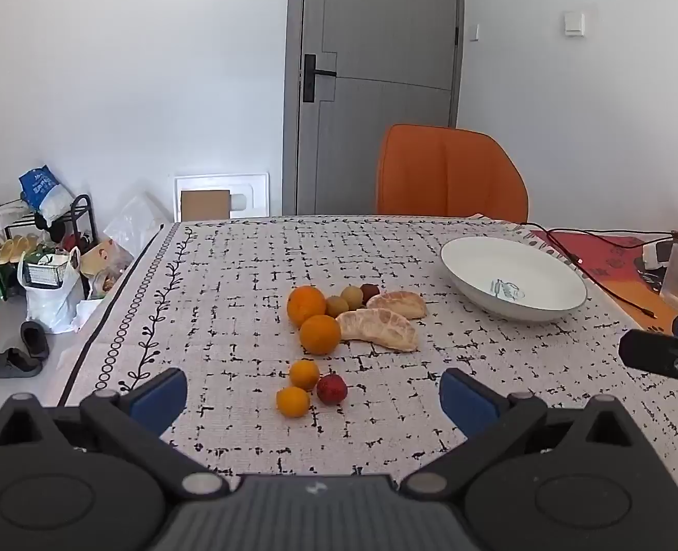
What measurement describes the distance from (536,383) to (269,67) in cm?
172.4

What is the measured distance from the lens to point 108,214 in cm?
171.3

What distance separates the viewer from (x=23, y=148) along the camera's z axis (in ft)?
4.663

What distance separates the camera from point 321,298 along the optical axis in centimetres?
38.5

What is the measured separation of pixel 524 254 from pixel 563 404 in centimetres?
28.6

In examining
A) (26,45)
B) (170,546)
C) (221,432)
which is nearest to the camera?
(170,546)

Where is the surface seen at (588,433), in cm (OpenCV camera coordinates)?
(5.7, 3.5, 6.7)

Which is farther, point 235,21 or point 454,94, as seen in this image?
point 454,94

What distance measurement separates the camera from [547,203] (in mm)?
1276

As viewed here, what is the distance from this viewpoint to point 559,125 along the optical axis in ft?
3.750

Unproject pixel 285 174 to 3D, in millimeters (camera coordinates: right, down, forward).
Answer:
(-257, -495, 1828)

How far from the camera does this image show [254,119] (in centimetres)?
168.4

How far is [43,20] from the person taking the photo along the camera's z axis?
3.743ft

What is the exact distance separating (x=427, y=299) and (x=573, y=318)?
0.205 meters

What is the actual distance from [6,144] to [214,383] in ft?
6.953

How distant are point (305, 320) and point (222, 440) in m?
0.154

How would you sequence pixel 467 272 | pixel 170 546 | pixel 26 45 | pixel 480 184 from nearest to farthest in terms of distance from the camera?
pixel 170 546, pixel 467 272, pixel 480 184, pixel 26 45

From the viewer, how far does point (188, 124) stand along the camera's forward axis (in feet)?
5.316

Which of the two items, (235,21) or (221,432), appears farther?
(235,21)

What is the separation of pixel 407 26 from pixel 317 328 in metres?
1.827

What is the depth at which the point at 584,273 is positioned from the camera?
1.880ft

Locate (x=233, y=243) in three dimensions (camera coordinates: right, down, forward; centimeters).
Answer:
(-15.8, -4.8, 56.1)

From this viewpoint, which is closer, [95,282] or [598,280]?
[598,280]
